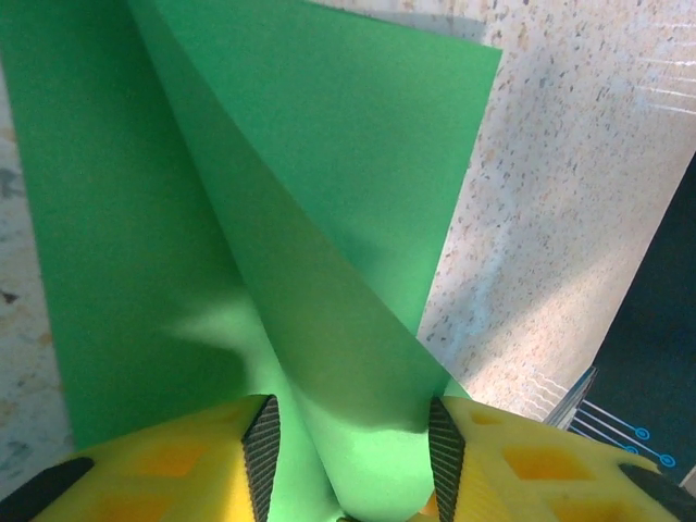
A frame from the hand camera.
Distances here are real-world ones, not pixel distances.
**Question:** Length of the straight line joining the spot at (509,266) and the spot at (35,459)?
**Answer:** 7 in

**Question:** Which sits further from the lens, the spot at (84,59) or the spot at (290,452)?
**Answer:** The spot at (290,452)

**Question:** Which is further off, the spot at (35,459) or the spot at (432,286)?
**Answer:** The spot at (432,286)

**Question:** how far away is the spot at (509,266) from the camera in this shot
**Answer:** 7 in

